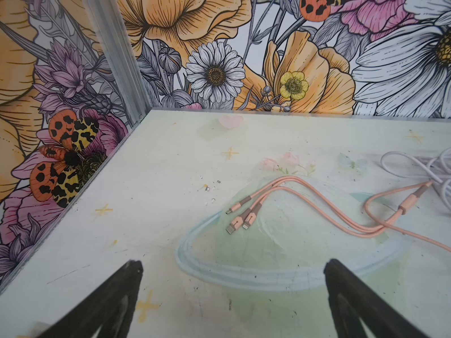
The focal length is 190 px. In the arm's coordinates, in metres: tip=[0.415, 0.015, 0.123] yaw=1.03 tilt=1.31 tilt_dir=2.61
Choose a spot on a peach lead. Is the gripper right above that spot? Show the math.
Peach lead: pixel (259, 201)
Where the gripper would land: (236, 325)
Offset right in the image: about 0.034 m
Offset up in the image: about 0.122 m
Image right, in the arm's axes = (cos(yaw), sin(yaw)) = (cos(1.03), sin(1.03)) = (0.515, 0.857)
Image up, in the arm's axes = (-sin(yaw), cos(yaw)) = (-0.857, 0.515)
Move = offset right * image right + offset up * image up = 0.034 * (0.515, 0.857) + 0.122 * (-0.857, 0.515) = (-0.087, 0.092) m
Goal = tip + move = (0.415, 0.015) + (-0.087, 0.092) = (0.328, 0.107) m
Distance to move = sqrt((-0.087)^2 + 0.092^2) = 0.127 m
Lined up (within 0.02 m)? 0.127 >= 0.02, so no
